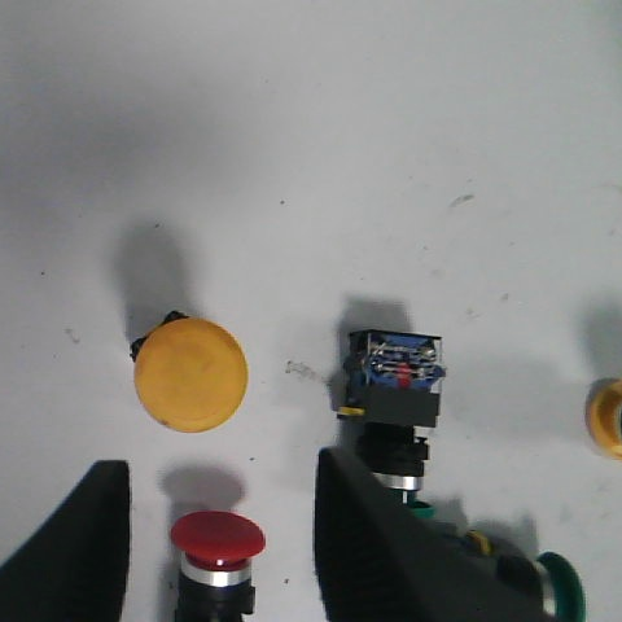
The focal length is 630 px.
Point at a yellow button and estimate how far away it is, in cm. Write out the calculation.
Location: (191, 375)
Opposite edges: (153, 327), (227, 420)
Apparent span = sqrt((227 - 153)^2 + (420 - 327)^2) = 119 px
Physical span: about 4.1 cm
Depth = focal length * physical span / apparent span = 630 * 4.1 / 119 = 21.7 cm
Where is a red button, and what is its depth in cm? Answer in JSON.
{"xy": [217, 539], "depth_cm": 25.7}
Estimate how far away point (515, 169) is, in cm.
33.0
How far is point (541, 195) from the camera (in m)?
0.33
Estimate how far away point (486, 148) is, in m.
0.33
